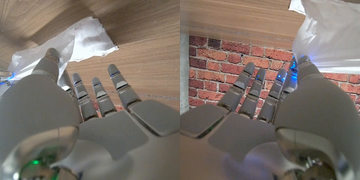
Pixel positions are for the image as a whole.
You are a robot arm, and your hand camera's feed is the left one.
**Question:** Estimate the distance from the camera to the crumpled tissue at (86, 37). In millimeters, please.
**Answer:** 177

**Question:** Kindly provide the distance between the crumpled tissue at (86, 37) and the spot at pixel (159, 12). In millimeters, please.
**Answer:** 92

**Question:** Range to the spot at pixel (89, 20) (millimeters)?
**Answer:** 168

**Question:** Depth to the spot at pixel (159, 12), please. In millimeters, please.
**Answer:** 141

